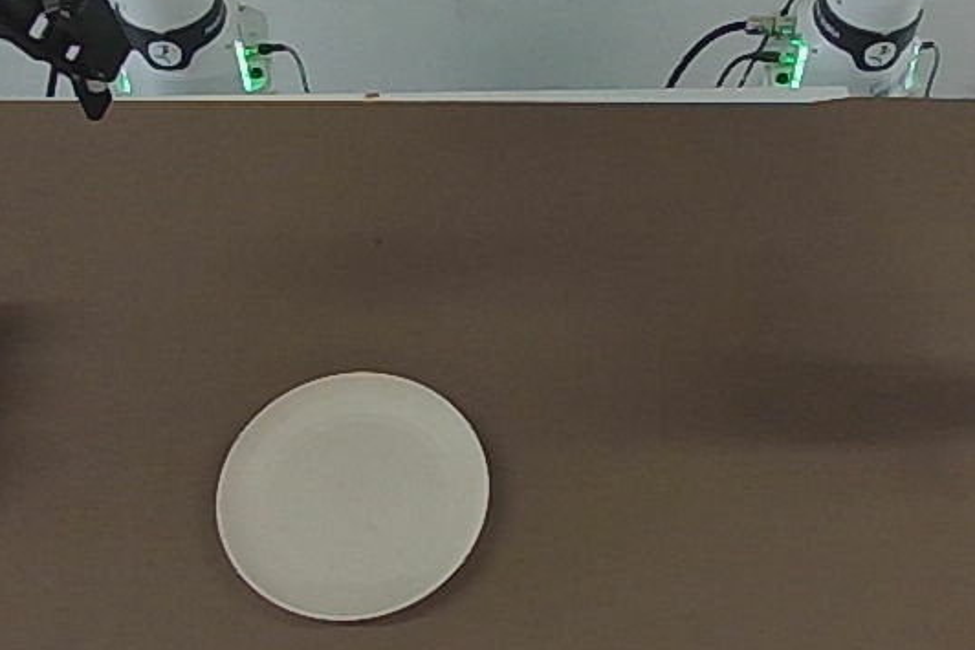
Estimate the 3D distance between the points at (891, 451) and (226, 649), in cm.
59.1
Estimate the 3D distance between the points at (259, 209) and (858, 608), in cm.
68.7
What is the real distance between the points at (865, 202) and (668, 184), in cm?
20.5
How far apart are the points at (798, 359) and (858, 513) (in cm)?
16.1
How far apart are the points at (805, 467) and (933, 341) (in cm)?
19.5
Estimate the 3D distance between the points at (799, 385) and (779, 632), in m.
0.240
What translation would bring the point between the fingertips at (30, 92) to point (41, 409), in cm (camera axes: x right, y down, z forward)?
-12.6, 22.3, 30.8
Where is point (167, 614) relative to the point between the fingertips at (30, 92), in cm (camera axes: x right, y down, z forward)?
2.2, 37.8, 20.0
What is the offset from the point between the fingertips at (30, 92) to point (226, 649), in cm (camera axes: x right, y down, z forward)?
7.3, 40.2, 18.5
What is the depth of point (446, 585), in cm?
90.9
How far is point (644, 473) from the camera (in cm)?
98.6
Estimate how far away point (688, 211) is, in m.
1.162
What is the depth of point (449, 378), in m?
1.038
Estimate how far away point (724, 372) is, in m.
1.046
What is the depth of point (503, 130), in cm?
122.1
